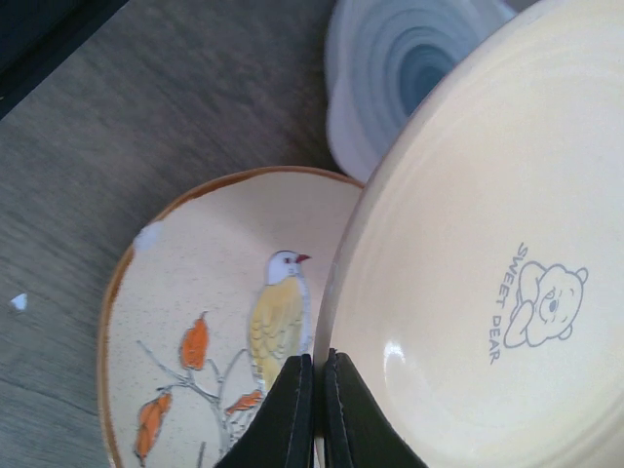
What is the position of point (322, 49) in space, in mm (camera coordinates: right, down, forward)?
(4, -120, 243)

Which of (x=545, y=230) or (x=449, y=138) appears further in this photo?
(x=545, y=230)

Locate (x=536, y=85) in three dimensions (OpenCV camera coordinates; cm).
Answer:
(6.0, -4.1, 10.3)

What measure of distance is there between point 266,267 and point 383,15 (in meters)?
0.189

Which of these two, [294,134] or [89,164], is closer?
[89,164]

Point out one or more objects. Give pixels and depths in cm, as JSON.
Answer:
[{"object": "bear drawing", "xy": [550, 306], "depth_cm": 13.7}, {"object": "orange-rimmed bird plate", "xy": [195, 322], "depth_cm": 19.3}]

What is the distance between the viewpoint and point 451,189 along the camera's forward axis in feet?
0.346

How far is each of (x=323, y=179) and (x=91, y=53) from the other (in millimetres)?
129

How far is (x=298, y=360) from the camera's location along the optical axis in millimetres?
87

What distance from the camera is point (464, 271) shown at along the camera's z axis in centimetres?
11.8

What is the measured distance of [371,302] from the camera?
0.342ft

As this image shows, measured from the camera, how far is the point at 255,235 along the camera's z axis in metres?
0.206

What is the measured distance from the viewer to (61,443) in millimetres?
173

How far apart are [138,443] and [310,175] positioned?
154 millimetres

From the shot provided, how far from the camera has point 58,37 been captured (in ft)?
0.580

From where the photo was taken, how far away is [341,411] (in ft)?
0.205

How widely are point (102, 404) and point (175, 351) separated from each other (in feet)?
0.123

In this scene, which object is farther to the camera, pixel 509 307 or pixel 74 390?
pixel 74 390
